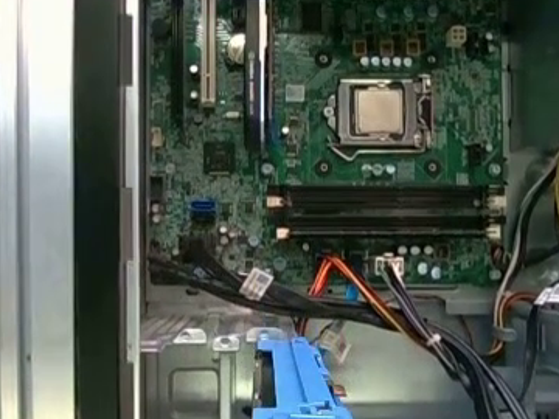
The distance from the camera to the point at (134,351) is 10.4 in.
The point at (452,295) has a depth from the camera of 17.0 in.
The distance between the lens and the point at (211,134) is 16.6 in.
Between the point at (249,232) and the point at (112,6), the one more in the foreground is the point at (112,6).
